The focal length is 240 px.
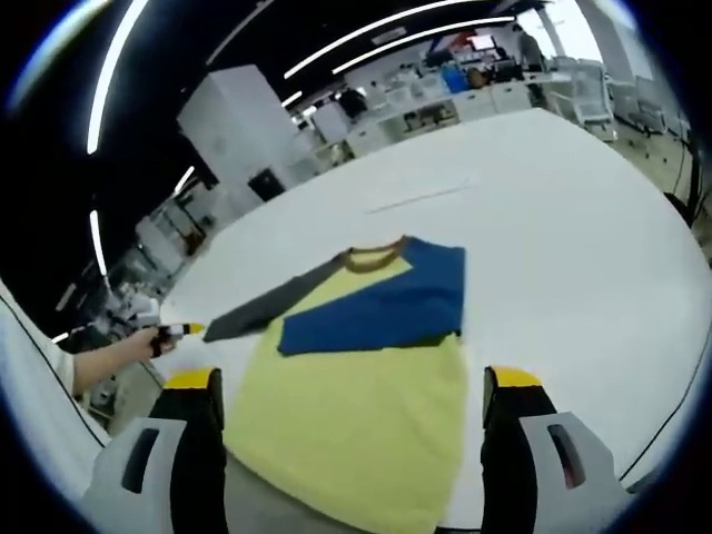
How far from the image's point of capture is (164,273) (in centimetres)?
508.6

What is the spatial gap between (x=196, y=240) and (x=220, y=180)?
13.524ft

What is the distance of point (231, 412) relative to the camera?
0.317m

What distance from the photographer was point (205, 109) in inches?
85.59

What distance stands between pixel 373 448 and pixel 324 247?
45.4 cm

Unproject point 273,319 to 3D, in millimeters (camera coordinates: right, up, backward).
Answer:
(-160, -106, -455)

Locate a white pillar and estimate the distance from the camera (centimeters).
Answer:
(239, 122), 228.9 centimeters

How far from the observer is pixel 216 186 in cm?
304.2

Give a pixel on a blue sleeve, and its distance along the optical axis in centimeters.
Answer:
[384,306], 33.3 centimeters

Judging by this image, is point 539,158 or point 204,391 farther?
point 539,158

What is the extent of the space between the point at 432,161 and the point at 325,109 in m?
2.053

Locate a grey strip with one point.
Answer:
(267, 495)

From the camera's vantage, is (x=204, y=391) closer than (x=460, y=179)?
Yes

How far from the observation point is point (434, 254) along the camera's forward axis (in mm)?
356

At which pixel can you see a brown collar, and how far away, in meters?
(373, 258), 0.426 meters

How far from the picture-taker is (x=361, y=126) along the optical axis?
2159 mm

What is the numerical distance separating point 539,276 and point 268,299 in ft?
1.714

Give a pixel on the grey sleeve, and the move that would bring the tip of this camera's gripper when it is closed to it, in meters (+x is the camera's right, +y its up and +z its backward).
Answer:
(273, 303), offset (-0.185, -0.023, -0.369)

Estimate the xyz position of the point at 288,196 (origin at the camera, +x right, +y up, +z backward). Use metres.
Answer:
(-0.350, 0.394, -1.234)

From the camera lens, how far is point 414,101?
72.29 inches

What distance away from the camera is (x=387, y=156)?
886 mm

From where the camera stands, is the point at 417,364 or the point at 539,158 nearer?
the point at 417,364
